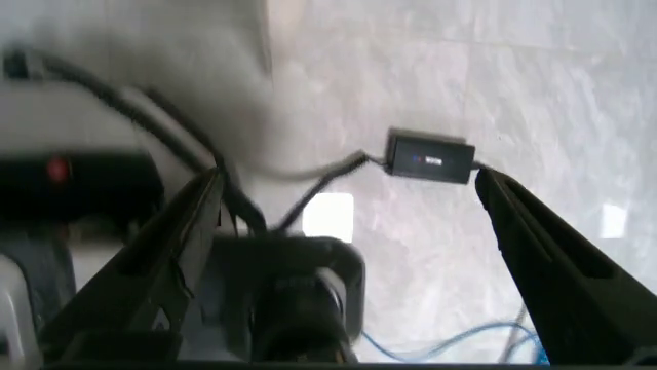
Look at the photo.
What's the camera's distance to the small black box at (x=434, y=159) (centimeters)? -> 81.9
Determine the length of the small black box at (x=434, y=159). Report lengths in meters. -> 0.215
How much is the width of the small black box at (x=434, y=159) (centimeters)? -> 9.9
